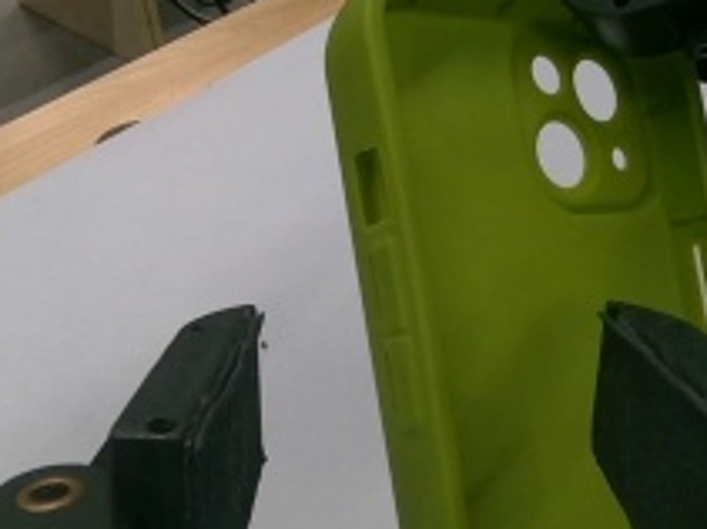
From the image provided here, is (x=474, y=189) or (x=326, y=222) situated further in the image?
(x=326, y=222)

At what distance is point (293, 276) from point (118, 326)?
0.083m

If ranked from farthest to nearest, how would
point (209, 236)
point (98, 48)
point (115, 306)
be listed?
point (98, 48) > point (209, 236) > point (115, 306)

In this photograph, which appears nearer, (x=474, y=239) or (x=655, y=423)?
(x=655, y=423)

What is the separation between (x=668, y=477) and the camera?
2.75 inches

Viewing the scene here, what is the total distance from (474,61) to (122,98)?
1.396 ft

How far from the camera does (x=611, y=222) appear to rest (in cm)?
13.6

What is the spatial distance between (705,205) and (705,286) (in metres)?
0.016

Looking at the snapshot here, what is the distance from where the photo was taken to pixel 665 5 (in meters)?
0.120

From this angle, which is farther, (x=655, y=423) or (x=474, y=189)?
(x=474, y=189)

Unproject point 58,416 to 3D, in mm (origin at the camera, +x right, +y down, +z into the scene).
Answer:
(-120, 62, 292)

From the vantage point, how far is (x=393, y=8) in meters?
0.115

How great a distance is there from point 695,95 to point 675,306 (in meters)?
0.041

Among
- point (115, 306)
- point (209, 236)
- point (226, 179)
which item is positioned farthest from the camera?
point (226, 179)

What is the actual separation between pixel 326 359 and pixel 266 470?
58 millimetres

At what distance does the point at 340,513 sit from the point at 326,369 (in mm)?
66

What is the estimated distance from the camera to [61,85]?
1676 mm

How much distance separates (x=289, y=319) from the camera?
12.89 inches

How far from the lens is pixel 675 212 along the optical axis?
0.145 m

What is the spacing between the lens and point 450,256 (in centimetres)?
11.5

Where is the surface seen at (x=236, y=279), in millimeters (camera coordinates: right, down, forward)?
(-56, 8, 346)

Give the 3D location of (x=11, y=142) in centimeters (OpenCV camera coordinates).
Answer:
(-21.8, -7.7, 47.1)

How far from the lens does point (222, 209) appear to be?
0.383 m
